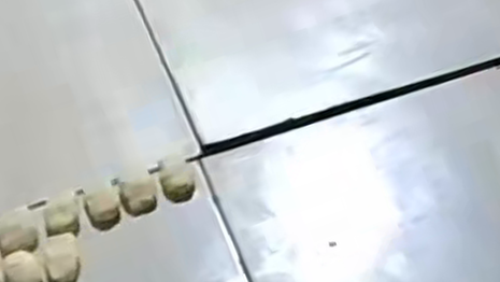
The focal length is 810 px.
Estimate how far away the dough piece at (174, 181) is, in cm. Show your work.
Edge pixels: (177, 159), (177, 204)
True span ≈ 3.2 cm
Apparent span = 204 − 159 = 45 px
Distance = focal length × true span ÷ apparent span = 810 × 3.2 ÷ 45 = 57.6 cm
